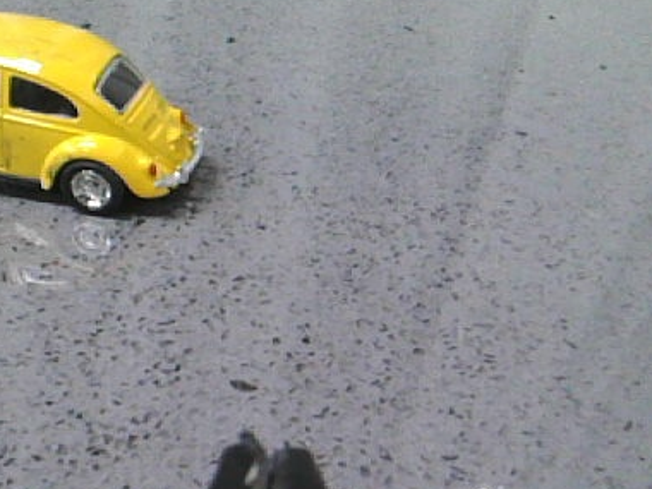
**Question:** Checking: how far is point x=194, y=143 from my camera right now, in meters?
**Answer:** ~0.253 meters

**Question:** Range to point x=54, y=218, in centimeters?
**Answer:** ~23.3 centimeters

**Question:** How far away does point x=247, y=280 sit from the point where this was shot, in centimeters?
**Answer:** ~22.5 centimeters

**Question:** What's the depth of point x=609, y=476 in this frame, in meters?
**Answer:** ~0.190 meters

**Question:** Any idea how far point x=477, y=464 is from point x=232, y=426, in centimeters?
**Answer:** ~5.4 centimeters

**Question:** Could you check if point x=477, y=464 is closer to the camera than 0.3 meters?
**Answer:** yes

